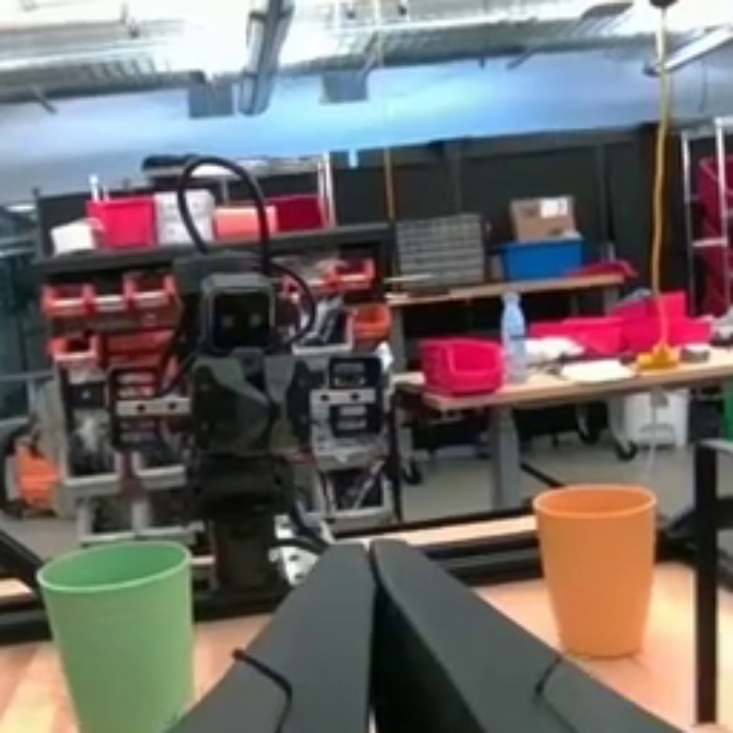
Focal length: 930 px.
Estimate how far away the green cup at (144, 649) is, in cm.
50.5
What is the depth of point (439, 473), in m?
4.436
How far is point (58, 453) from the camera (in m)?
2.521
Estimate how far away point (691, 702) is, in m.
0.538
